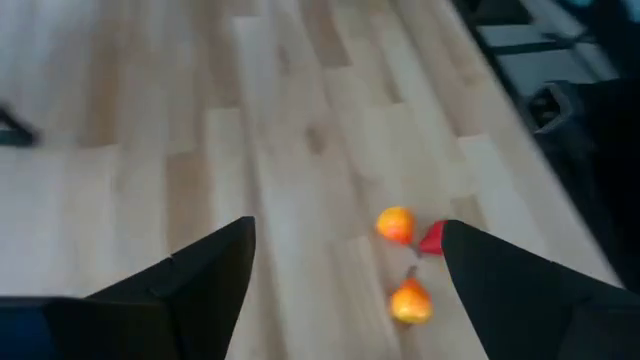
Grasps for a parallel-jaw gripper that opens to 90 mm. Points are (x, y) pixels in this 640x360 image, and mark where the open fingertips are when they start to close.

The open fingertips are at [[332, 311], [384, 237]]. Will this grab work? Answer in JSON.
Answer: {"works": false, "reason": "misses"}

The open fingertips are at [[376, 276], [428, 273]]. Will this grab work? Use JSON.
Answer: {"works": false, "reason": "slips"}

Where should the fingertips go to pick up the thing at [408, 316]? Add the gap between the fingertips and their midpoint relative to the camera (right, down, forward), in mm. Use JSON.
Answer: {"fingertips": [[378, 300], [432, 299]], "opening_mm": 48, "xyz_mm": [71, 99, 272]}

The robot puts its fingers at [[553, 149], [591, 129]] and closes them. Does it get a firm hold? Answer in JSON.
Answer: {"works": false, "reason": "slips"}

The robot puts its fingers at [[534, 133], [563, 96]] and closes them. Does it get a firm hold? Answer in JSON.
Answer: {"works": true}

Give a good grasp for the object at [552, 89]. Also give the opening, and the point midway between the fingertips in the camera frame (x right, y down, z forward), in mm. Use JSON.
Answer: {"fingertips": [[520, 89], [585, 139]], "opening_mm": 87, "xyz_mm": [260, -78, 362]}

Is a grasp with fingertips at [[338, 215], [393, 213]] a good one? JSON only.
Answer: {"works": false, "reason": "finger_hits_object"}

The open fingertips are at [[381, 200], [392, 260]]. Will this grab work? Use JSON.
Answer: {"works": true}

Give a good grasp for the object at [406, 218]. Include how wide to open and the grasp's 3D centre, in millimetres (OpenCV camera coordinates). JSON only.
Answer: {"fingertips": [[389, 252], [395, 205]], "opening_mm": 47, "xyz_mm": [65, 42, 301]}

